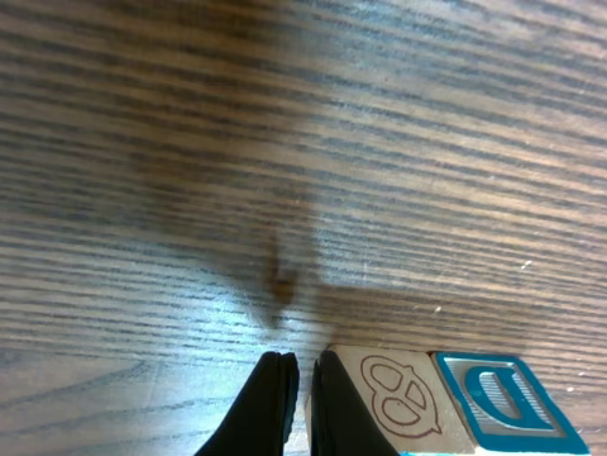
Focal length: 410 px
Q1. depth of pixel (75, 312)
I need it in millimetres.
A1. 96 millimetres

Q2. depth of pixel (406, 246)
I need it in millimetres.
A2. 97 millimetres

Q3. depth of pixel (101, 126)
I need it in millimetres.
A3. 75 millimetres

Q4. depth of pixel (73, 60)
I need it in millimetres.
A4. 69 millimetres

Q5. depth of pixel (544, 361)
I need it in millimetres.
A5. 125 millimetres

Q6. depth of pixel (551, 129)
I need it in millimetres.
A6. 86 millimetres

